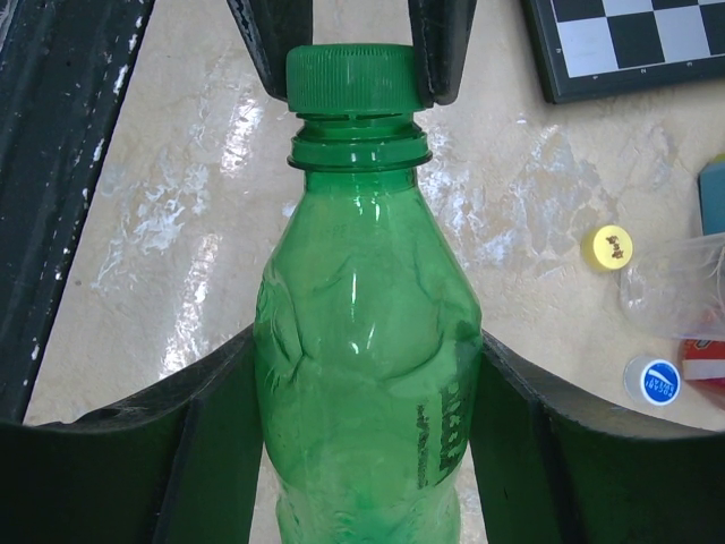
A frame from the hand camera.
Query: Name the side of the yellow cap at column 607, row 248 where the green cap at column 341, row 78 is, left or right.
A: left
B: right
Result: A
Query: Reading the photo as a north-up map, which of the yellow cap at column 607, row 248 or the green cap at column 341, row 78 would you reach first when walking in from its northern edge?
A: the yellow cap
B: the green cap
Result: B
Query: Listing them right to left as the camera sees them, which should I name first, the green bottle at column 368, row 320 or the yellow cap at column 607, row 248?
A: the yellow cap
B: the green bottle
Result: A
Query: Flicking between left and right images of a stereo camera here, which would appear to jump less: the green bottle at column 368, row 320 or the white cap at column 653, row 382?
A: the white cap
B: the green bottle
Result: A
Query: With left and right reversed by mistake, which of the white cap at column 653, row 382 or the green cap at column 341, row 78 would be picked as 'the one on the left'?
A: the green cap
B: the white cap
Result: B
